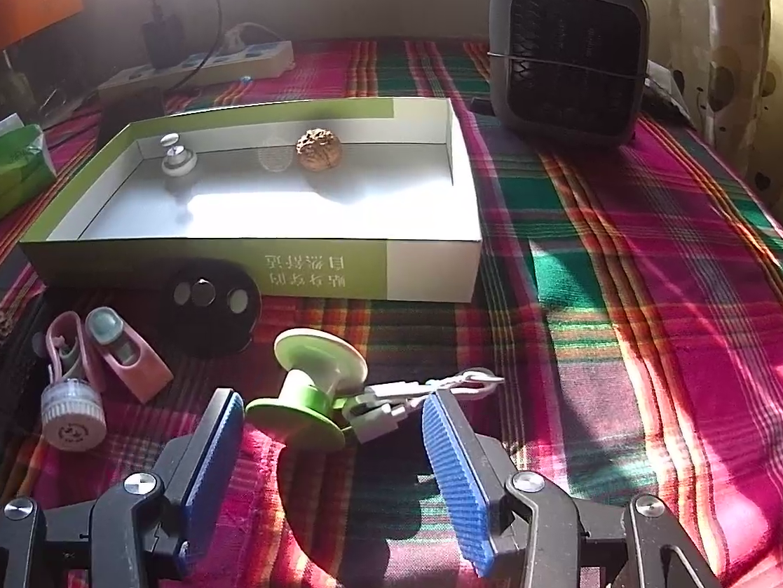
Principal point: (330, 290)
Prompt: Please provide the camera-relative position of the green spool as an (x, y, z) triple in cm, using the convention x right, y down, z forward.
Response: -0.6, 3.2, 13.2

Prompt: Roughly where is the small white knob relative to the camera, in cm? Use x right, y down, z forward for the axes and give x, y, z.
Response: -10.2, -8.7, 27.2

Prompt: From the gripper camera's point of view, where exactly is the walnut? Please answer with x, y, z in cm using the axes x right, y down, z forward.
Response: -0.6, -8.3, 24.6

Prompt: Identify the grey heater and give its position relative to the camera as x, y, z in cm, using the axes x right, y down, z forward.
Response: 15.7, -15.3, 22.3

